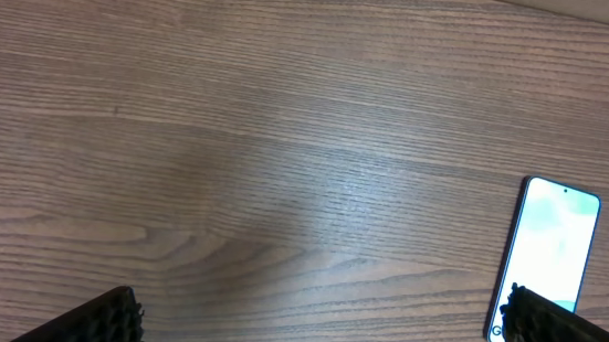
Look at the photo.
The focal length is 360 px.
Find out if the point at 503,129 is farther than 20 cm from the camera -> yes
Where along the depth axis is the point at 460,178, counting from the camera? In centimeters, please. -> In camera coordinates, the point at 460,178 has a depth of 32.4 cm.
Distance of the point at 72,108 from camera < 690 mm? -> yes
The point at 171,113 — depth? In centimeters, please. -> Relative to the camera, the point at 171,113 sits at a depth of 30.6 cm.
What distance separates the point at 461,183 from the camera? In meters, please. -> The z-distance from the camera to the point at 461,183 is 0.323 m.
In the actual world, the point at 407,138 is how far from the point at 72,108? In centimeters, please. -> The segment joining the point at 407,138 and the point at 72,108 has a length of 28.5 cm.
